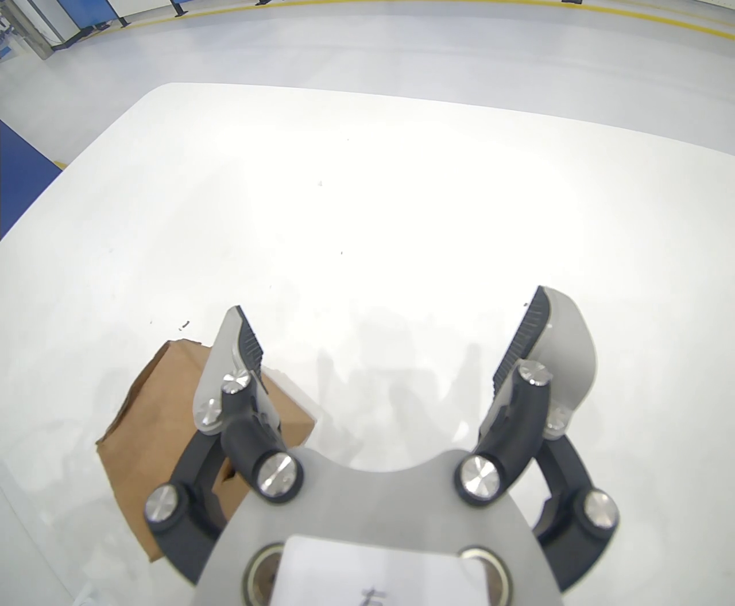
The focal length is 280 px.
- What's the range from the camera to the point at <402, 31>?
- Looks like 1933 millimetres.
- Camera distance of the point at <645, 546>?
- About 146 millimetres.
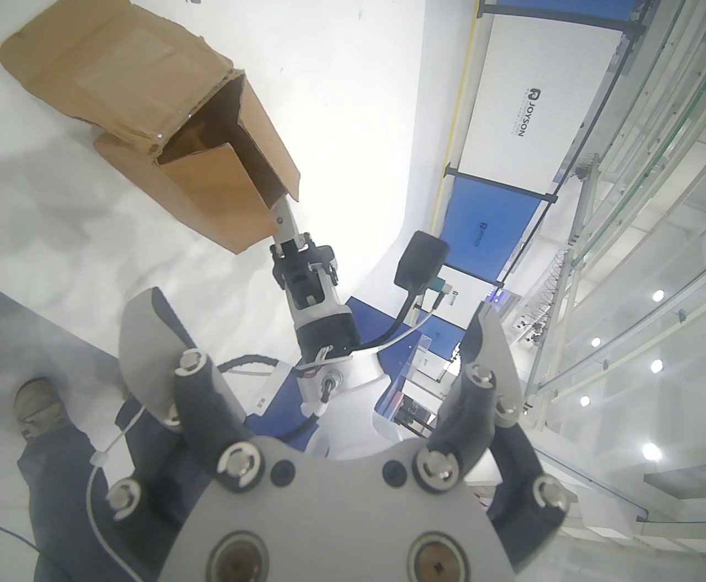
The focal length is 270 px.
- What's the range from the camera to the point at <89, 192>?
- Looks like 167 millimetres.
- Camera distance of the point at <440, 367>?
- About 5390 millimetres.
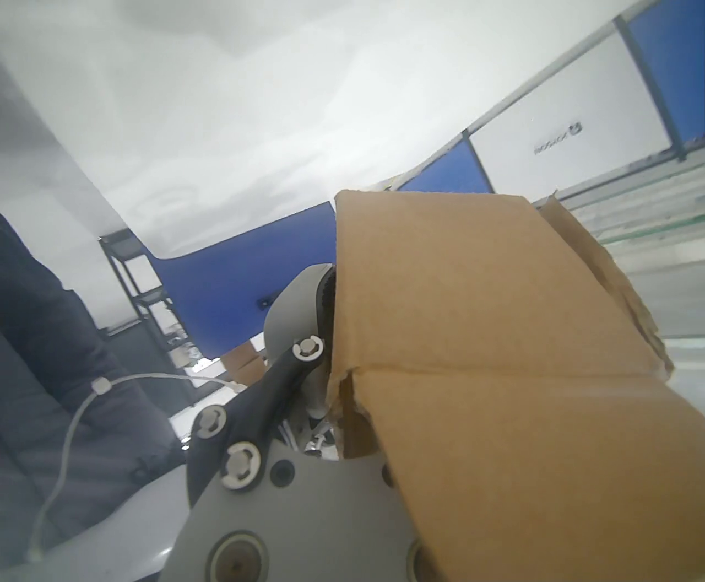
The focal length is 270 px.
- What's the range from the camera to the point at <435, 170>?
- Looks like 3287 millimetres.
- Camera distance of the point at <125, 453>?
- About 522 millimetres.
